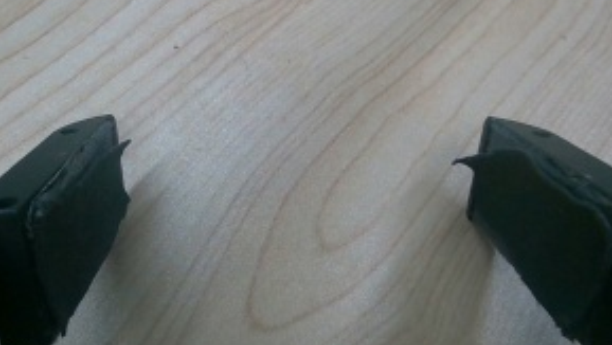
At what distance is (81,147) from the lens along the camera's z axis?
0.07 meters

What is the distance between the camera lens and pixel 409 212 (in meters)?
0.10

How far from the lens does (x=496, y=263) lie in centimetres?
10.2

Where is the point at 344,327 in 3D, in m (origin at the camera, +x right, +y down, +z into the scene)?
(0.007, 0.031, 0.094)

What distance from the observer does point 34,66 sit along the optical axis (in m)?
0.11

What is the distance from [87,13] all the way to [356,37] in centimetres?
7.3

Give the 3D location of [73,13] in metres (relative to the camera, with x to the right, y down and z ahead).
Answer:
(-0.063, -0.043, 0.118)

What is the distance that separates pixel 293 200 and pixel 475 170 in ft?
0.12

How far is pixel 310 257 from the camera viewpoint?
9.9 centimetres

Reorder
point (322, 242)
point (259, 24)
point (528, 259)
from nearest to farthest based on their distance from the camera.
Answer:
point (528, 259)
point (322, 242)
point (259, 24)

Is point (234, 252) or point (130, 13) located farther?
point (130, 13)

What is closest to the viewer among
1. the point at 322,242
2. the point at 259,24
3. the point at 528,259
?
the point at 528,259

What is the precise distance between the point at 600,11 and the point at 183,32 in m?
0.12

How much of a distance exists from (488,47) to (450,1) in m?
0.02

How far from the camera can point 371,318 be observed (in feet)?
0.31

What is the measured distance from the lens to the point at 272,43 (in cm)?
11.9

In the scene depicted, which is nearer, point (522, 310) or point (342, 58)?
point (522, 310)

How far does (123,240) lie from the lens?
0.315ft

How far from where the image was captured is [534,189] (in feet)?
0.25

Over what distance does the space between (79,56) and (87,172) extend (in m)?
0.05

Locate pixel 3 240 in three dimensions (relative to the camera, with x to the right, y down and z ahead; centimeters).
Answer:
(-4.1, 0.9, 5.9)

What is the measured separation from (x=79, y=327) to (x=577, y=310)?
0.09m

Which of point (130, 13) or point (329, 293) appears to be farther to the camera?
point (130, 13)
